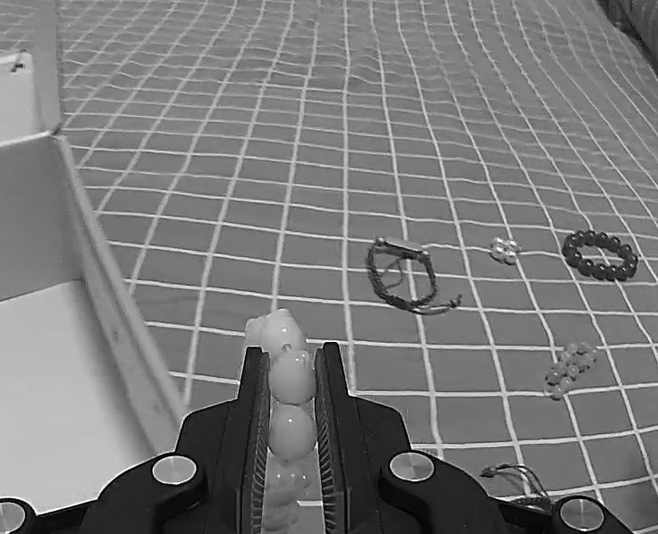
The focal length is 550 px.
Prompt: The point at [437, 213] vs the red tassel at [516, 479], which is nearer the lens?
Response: red tassel at [516, 479]

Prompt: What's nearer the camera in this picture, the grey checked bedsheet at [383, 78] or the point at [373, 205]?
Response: point at [373, 205]

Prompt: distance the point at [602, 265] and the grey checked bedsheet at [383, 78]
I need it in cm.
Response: 40.5

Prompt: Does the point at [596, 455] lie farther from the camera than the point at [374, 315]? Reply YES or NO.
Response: NO.

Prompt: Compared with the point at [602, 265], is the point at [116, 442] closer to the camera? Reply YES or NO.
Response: YES.

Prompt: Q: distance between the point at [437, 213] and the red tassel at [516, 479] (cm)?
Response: 26.0

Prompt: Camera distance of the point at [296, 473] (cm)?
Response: 11.7

